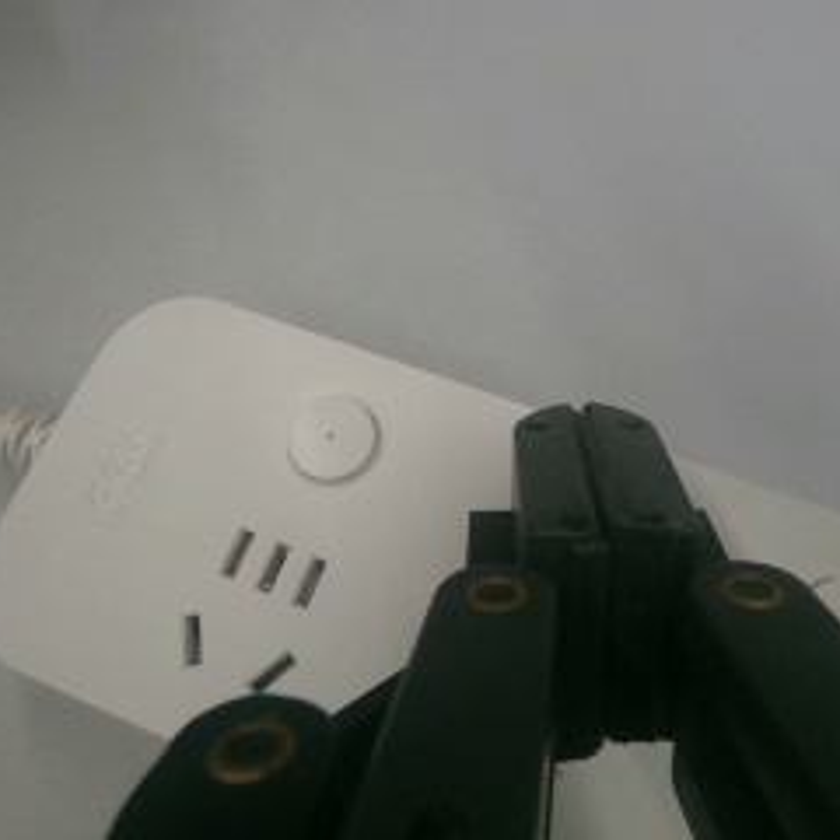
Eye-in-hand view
If you stood where the camera is, facing the same way, which way, right or left, would you turn your head to look straight at the power strip? -> Left
Which way does the power strip travel if it's shoved inward, toward the photo's middle, left or right? -> Right
